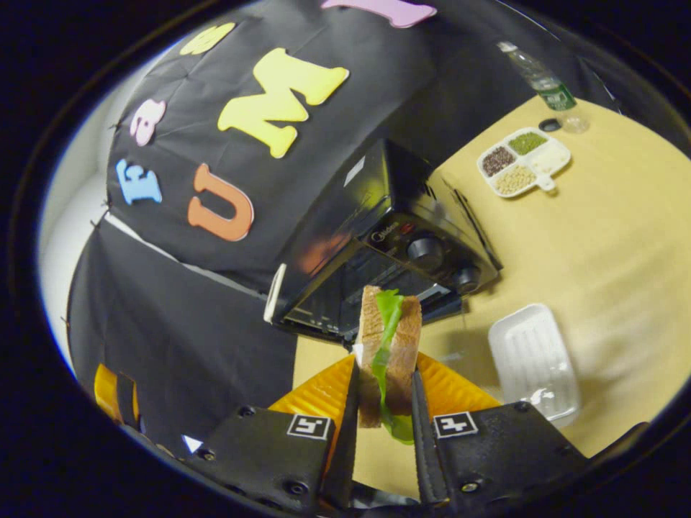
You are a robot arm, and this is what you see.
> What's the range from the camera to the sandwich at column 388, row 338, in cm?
Maybe 11.5 cm.
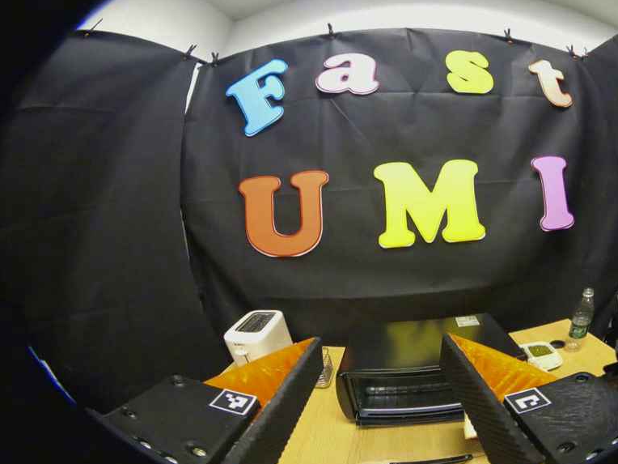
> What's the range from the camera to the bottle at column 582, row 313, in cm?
Maybe 31.5 cm.
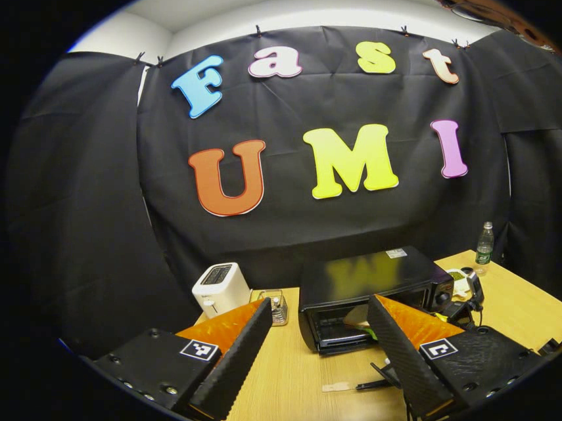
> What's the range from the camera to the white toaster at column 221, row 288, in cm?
Maybe 50.9 cm.
